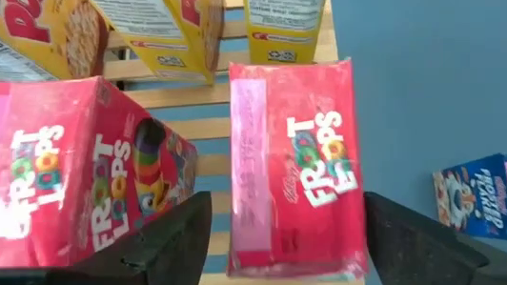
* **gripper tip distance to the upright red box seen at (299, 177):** 2 cm.
